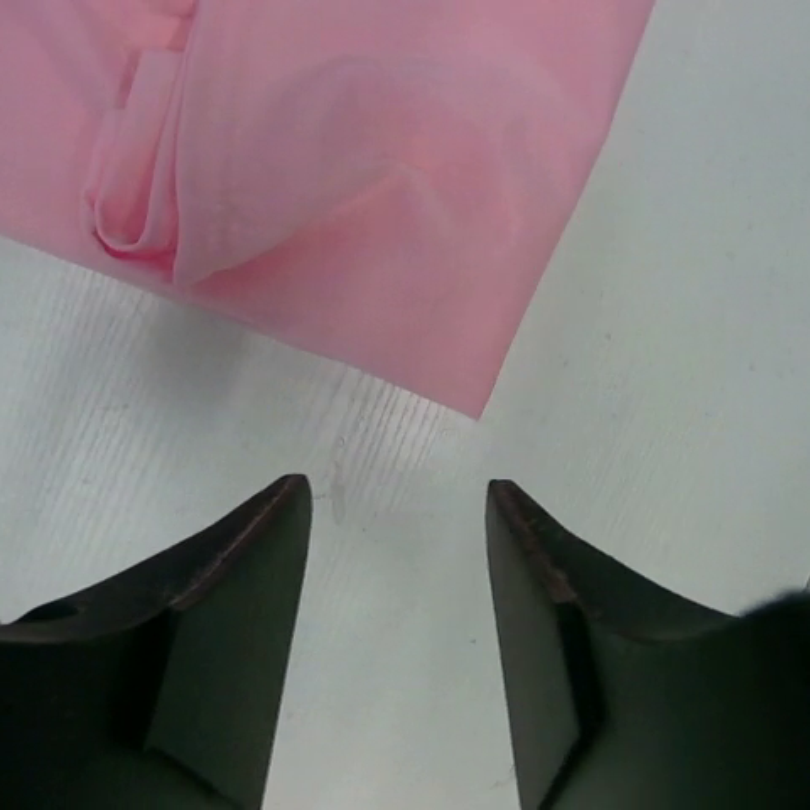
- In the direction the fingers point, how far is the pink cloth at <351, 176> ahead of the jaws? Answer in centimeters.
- 15.7 centimeters more.
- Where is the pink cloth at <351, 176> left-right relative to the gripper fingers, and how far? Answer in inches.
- 0.9 inches left, approximately.
